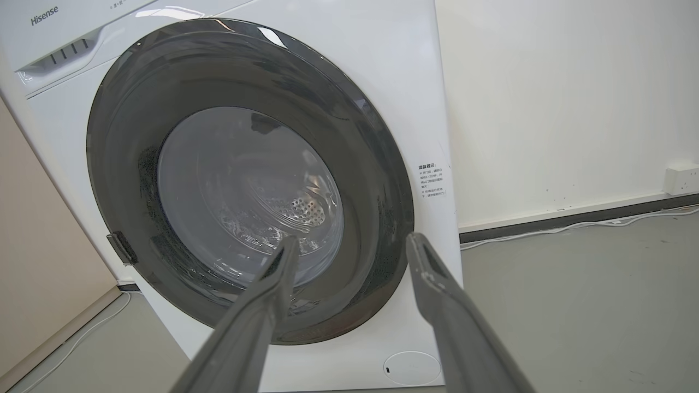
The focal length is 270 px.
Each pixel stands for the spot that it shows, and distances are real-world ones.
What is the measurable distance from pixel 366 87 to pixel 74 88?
1.196ft

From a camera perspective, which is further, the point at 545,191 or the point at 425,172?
the point at 545,191

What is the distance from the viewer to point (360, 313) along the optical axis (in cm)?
38.8

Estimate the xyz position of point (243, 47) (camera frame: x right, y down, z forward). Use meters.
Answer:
(-0.109, -0.153, 0.267)

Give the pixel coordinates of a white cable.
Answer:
[575,225]

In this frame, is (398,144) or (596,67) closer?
(398,144)

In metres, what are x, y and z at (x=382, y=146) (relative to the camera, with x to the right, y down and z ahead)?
(0.035, -0.056, 0.294)

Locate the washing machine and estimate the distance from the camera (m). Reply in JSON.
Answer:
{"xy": [414, 82], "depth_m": 0.279}

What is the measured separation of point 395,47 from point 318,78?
3.31 inches

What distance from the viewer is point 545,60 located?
582 millimetres

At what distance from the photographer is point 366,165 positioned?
11.76 inches

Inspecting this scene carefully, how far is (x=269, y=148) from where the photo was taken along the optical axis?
0.36 metres

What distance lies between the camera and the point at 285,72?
272mm

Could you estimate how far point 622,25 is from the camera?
54.0cm

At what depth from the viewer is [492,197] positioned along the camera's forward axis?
723 mm

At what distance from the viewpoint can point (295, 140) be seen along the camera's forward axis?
335 mm

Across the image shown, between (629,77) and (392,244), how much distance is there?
2.388ft

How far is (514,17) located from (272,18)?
1.819ft

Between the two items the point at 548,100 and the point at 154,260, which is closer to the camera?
the point at 154,260
